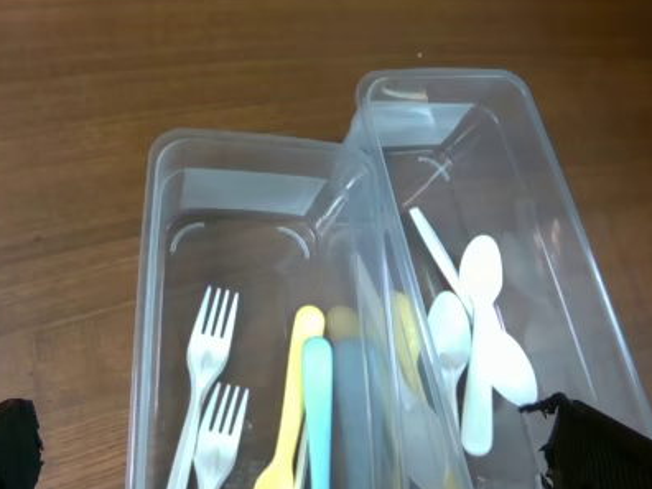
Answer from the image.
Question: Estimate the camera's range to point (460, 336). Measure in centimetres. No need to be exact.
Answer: about 39 centimetres

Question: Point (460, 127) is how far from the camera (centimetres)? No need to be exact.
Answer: about 43 centimetres

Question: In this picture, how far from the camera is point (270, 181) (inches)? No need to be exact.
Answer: about 14 inches

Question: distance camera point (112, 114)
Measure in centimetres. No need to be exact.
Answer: about 39 centimetres

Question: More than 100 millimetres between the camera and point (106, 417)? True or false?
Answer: true

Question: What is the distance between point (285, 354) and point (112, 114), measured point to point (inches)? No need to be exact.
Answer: about 9 inches

